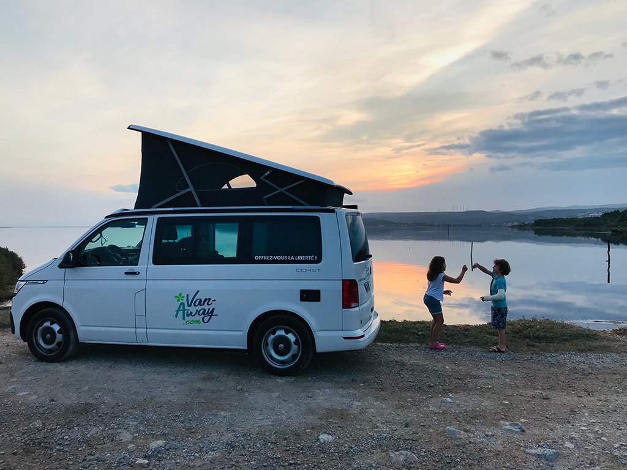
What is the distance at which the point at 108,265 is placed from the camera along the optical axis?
262 inches

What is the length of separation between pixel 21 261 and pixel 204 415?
2731cm

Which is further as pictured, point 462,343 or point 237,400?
point 462,343

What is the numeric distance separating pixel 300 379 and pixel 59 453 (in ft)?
9.32

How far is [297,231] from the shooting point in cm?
608

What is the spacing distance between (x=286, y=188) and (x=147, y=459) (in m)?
3.67

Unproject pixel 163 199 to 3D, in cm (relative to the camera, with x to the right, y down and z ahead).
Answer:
(-218, -51, 684)

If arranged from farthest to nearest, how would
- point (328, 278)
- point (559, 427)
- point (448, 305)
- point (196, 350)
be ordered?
point (448, 305) → point (196, 350) → point (328, 278) → point (559, 427)

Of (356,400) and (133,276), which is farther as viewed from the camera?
(133,276)

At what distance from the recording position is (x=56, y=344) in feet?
22.3

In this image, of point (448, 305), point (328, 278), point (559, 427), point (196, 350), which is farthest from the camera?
point (448, 305)

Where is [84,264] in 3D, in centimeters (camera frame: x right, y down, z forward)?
(-326, 41, 670)

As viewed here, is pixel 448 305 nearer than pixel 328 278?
No

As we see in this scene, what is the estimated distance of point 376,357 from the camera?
23.6ft

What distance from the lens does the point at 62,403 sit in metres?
5.23

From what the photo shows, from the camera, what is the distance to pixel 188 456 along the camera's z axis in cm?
400

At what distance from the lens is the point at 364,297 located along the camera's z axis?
20.3 feet

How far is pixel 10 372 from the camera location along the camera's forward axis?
21.1 ft

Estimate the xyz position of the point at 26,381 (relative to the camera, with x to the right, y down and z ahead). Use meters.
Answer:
(-3.67, 1.87, 6.01)

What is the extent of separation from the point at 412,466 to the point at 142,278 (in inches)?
168

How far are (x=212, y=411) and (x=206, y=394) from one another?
54 cm

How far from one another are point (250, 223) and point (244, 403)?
7.45 feet

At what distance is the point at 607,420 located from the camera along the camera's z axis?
4820 millimetres
